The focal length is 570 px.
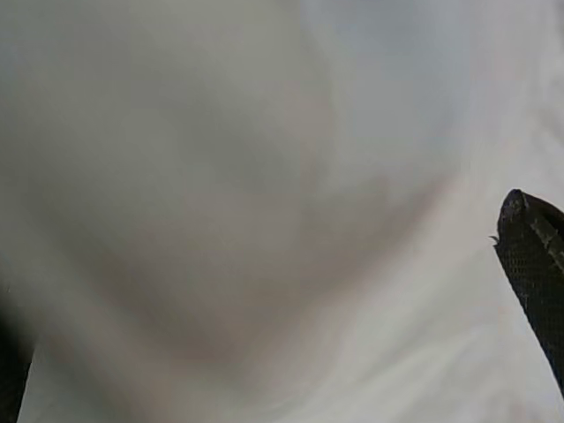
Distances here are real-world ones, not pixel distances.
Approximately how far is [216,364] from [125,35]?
0.707ft

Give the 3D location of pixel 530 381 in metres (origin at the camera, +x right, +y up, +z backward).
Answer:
(0.214, -0.146, -0.494)

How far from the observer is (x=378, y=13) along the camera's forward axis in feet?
1.252

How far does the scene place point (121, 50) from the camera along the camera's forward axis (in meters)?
0.284

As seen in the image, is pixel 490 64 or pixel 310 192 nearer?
pixel 310 192

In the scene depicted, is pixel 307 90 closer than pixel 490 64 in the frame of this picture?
Yes

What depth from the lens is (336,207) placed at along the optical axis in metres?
0.364

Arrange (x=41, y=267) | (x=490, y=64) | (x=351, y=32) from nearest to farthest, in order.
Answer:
(x=41, y=267) → (x=351, y=32) → (x=490, y=64)

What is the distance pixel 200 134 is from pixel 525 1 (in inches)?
13.92

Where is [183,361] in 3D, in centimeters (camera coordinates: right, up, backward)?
(-6.7, -10.1, -37.6)

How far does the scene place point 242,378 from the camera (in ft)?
1.244

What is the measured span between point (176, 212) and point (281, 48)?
12.0cm

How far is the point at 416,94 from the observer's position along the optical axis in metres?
0.408

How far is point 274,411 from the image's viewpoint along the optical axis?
38.6 centimetres

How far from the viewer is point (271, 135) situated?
13.53 inches

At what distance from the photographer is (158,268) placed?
1.111ft

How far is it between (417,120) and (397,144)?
0.029 m
